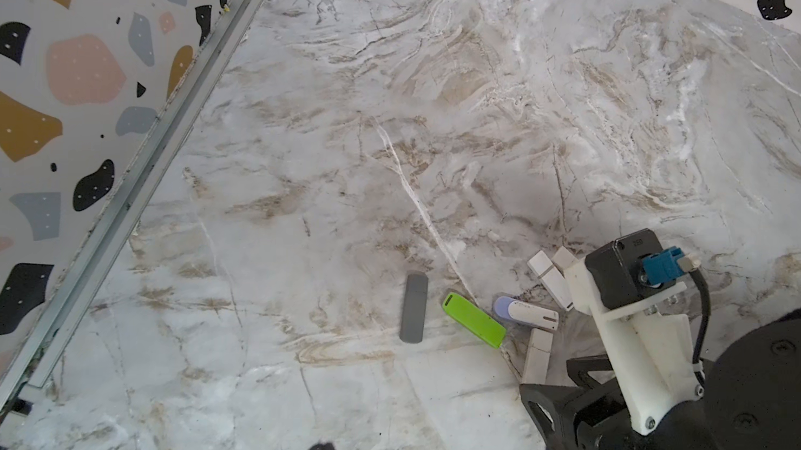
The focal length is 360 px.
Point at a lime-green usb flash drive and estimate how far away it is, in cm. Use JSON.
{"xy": [458, 306], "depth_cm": 30.6}
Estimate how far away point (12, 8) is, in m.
0.234
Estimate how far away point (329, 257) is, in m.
0.308
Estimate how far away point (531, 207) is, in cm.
35.1
